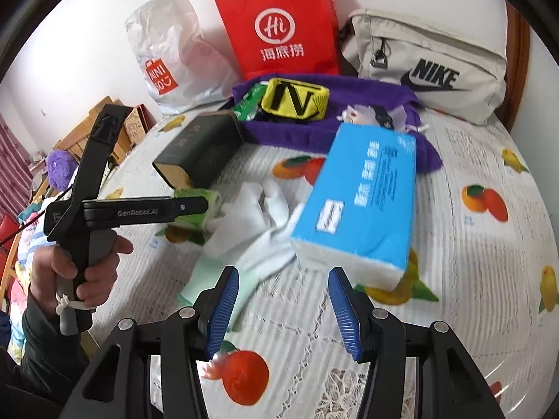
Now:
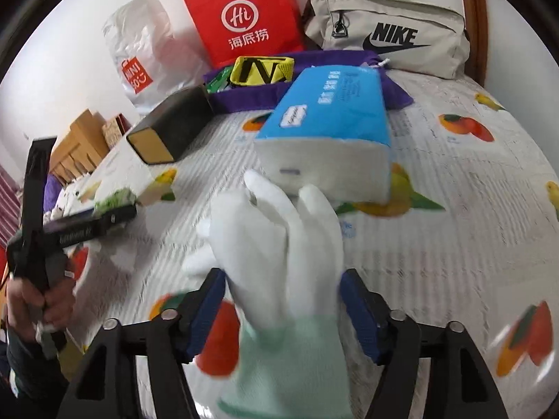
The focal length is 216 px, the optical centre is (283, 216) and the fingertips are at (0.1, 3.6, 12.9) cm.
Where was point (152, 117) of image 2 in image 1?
[180, 152]
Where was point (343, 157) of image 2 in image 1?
[365, 267]
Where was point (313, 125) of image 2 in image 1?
[346, 238]
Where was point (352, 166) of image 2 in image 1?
[371, 272]
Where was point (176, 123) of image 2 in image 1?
[205, 159]
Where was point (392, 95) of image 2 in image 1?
[424, 160]
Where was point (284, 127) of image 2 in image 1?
[320, 231]
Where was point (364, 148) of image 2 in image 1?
[384, 267]
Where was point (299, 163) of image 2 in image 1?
[327, 260]
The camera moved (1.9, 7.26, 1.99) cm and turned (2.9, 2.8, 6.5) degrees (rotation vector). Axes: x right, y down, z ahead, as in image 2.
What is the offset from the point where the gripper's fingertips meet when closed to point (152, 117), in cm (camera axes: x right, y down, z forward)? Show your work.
Same point in image 1: (180, 152)
Lens distortion: too large to triangulate
Estimated depth: about 22.9 cm
Right of the camera: about -17.7 cm
Down from the camera: about -13.3 cm
From the fingertips = (right, down, depth) - fingertips = (-17.7, -13.3, 22.9) - (0.1, 3.6, 12.9) = (-17.8, -16.9, 10.0) cm
Between the fingers? no
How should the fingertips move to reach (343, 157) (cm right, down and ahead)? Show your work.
Same point in image 1: (365, 267)
Lens distortion: small
Without the rotation = (365, 267) rotated by (-2.9, -2.8, -6.5) degrees = (360, 269)
Parallax in y = 269 - 157 = 112 px
Pixels from centre = 269 - 216 = 53 px
Depth = (focal length * move down - pixels from centre * move ahead) / parallax = (216 * 7.26 - 53 * 1.99) / 112 = (1568.16 - 105.47) / 112 = 1462.69 / 112 = 13.1 cm
Right of the camera: about 3.8 cm
Down from the camera: about -3.7 cm
From the fingertips = (right, down, depth) - fingertips = (3.8, -3.7, 13.1) - (0.1, 3.6, 12.9) = (3.7, -7.3, 0.2) cm
Between the fingers? no
